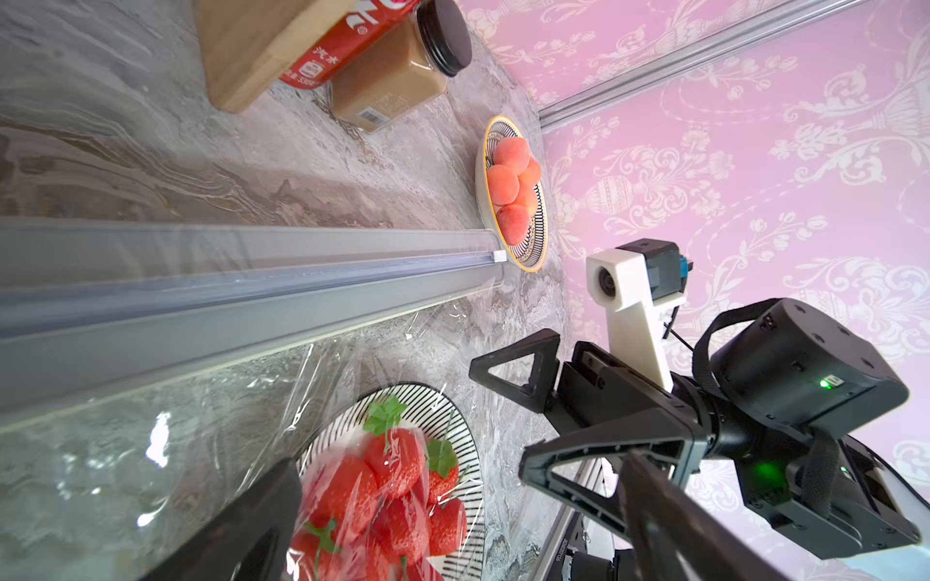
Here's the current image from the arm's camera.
**Question:** Once the photo is flipped top to bottom, which side of the frame holds the plastic wrap at (117, 477), left or right?
**Answer:** Left.

**Question:** Suppose the plastic wrap at (117, 477) gets flicked horizontally so it leaves the picture as soon as possible. Does it go left or right?
**Answer:** Left.

